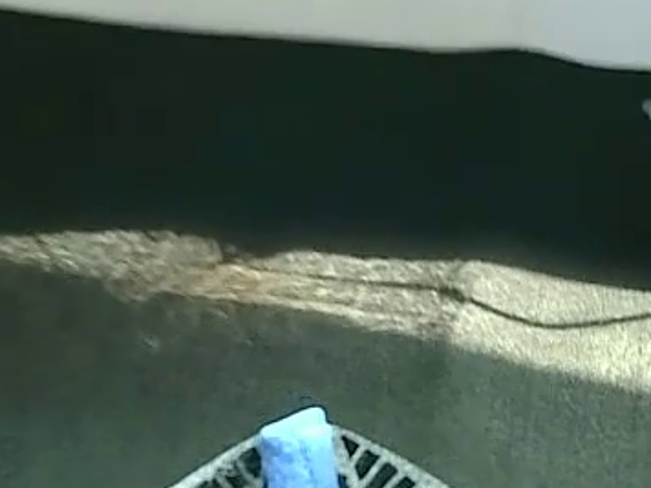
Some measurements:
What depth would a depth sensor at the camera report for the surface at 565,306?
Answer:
0.35 metres
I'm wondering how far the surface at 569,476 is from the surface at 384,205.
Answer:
0.14 metres
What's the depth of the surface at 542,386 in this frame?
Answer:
0.34 metres
